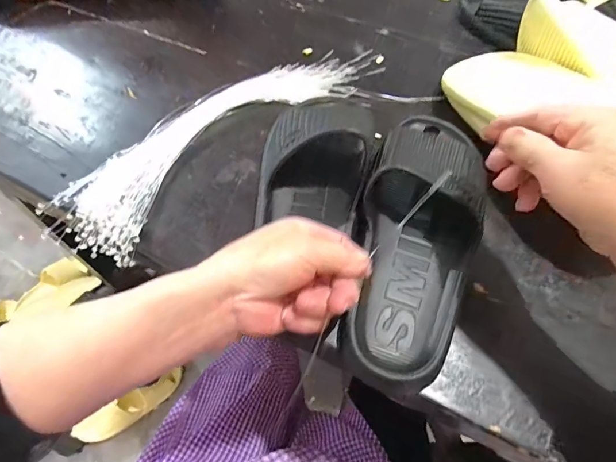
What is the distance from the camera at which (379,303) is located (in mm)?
323

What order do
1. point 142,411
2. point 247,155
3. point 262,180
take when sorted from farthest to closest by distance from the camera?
point 142,411 > point 247,155 > point 262,180

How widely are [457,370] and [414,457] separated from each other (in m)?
0.36

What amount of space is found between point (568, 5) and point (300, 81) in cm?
28.9

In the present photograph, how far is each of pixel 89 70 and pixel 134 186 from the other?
219mm

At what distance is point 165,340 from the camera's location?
0.23 metres

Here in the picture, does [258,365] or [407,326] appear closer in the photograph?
[407,326]

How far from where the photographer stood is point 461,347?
0.32 metres

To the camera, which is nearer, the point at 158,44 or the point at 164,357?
the point at 164,357

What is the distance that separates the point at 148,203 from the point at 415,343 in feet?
0.93

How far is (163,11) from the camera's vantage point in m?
0.58

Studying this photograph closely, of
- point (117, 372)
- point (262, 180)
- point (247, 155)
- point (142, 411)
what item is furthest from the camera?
point (142, 411)

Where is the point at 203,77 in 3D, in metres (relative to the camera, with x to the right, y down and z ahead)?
(-0.135, -0.199, 0.499)

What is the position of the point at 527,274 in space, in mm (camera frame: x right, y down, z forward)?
(203, 41, 360)

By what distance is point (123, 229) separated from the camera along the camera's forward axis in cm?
36.5

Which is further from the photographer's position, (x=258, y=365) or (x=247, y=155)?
(x=258, y=365)

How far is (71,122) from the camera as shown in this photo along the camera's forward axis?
448 mm

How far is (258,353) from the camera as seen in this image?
67.1 centimetres

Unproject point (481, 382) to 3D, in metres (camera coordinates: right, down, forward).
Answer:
(0.138, 0.120, 0.308)

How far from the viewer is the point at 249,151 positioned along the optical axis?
1.398 feet

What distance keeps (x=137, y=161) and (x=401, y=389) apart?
0.33 meters

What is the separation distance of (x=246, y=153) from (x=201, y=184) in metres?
0.06

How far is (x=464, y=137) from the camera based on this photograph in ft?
1.29
